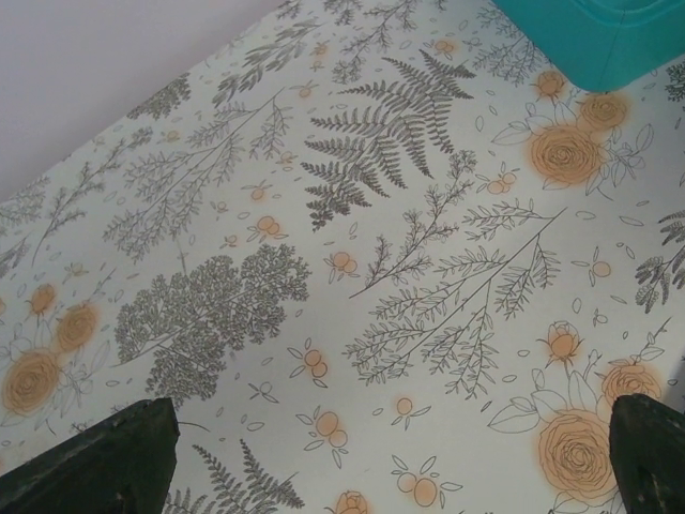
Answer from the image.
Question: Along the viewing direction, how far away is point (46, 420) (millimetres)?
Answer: It's 295 mm away.

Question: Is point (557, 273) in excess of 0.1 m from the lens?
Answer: yes

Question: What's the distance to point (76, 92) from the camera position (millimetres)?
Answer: Somewhere near 365 mm.

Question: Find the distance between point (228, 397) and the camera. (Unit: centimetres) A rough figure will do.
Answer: Approximately 27 cm.

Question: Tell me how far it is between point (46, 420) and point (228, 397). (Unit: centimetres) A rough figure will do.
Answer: They're about 12 cm apart.

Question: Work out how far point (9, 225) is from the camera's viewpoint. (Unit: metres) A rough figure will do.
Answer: Maybe 0.37 m.

